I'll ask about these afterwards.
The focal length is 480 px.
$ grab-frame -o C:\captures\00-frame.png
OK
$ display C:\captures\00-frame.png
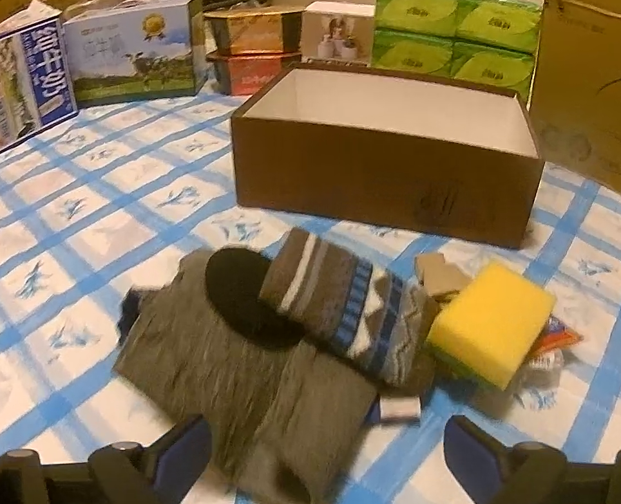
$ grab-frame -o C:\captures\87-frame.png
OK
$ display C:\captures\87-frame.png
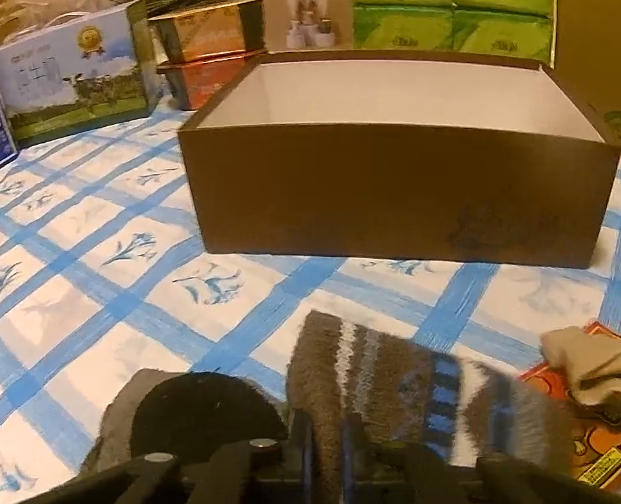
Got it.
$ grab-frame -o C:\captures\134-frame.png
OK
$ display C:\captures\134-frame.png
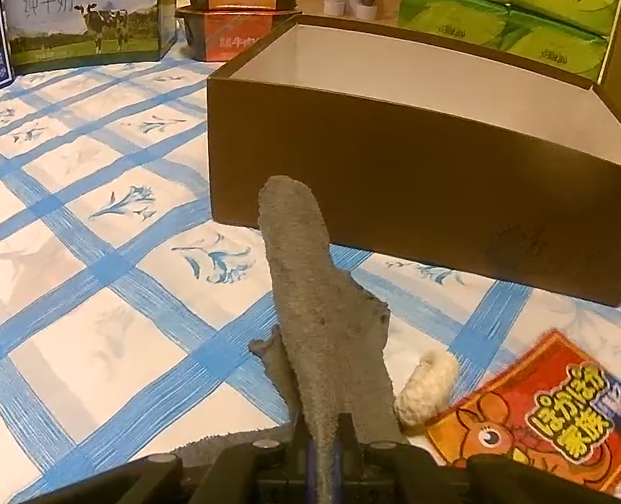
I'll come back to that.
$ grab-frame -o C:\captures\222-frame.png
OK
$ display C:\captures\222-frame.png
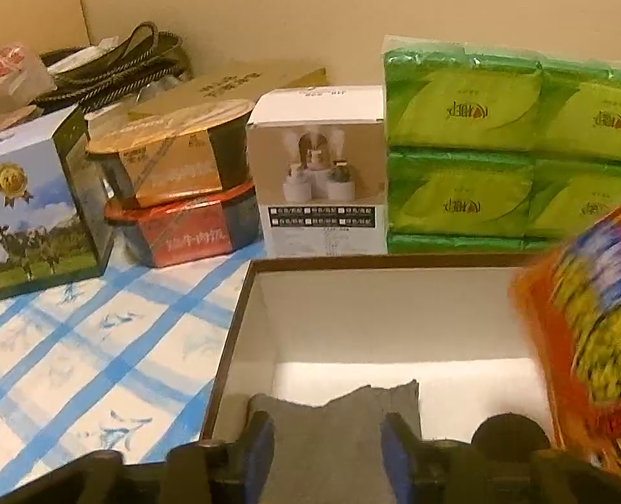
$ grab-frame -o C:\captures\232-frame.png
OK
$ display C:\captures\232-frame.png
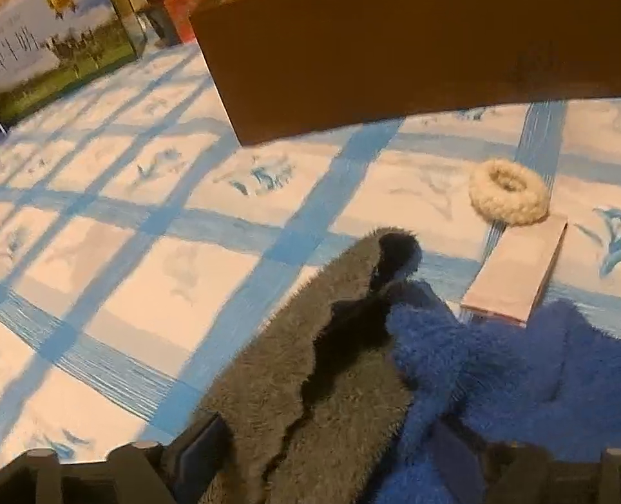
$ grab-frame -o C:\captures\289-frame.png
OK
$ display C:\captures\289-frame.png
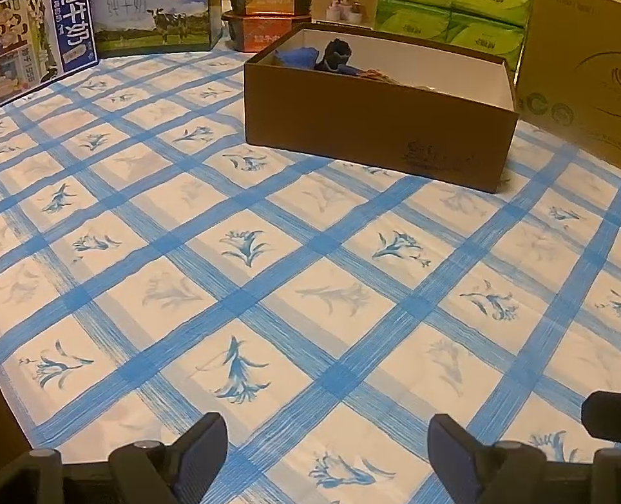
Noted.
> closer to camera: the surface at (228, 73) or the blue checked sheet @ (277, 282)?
blue checked sheet @ (277, 282)
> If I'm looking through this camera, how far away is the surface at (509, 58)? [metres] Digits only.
0.740
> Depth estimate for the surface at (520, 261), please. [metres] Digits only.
0.489
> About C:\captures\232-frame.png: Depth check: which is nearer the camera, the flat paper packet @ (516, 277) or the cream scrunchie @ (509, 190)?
flat paper packet
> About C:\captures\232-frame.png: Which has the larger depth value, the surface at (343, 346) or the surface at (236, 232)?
surface at (236, 232)
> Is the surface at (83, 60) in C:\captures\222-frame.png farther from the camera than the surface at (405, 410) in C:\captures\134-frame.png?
yes
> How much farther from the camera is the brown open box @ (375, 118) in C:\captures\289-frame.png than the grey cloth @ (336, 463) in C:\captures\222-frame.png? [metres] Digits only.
0.273
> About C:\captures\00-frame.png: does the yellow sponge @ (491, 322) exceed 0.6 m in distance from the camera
no
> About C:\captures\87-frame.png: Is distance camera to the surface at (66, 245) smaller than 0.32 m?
no
